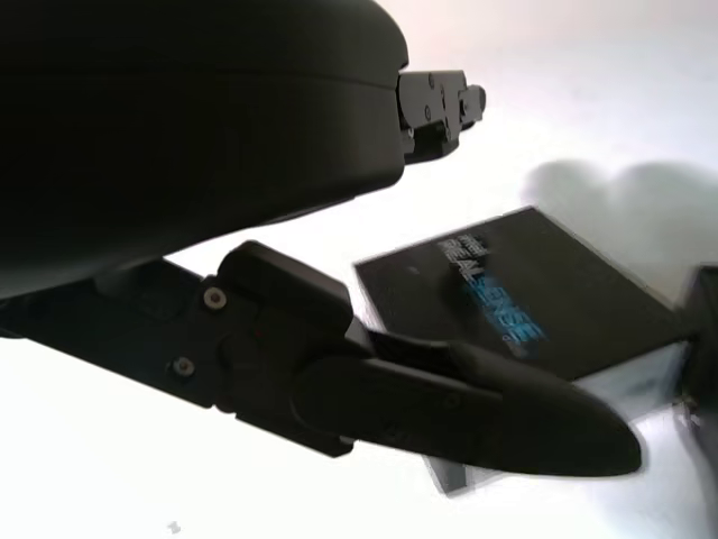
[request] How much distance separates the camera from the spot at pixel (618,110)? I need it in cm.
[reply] about 24.5 cm
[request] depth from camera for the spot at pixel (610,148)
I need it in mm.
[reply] about 239 mm
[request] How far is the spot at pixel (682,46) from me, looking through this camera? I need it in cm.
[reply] about 24.6 cm
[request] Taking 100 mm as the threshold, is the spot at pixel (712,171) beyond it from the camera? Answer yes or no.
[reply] yes
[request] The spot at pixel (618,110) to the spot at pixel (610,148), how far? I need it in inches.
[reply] about 1.0 in
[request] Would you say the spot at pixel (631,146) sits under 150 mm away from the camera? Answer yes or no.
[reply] no
